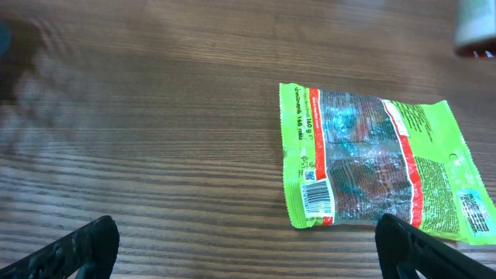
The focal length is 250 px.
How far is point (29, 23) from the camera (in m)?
0.26
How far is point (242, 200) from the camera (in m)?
0.20
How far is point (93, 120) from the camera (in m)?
0.22
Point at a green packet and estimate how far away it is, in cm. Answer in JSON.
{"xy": [377, 159], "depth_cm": 21.1}
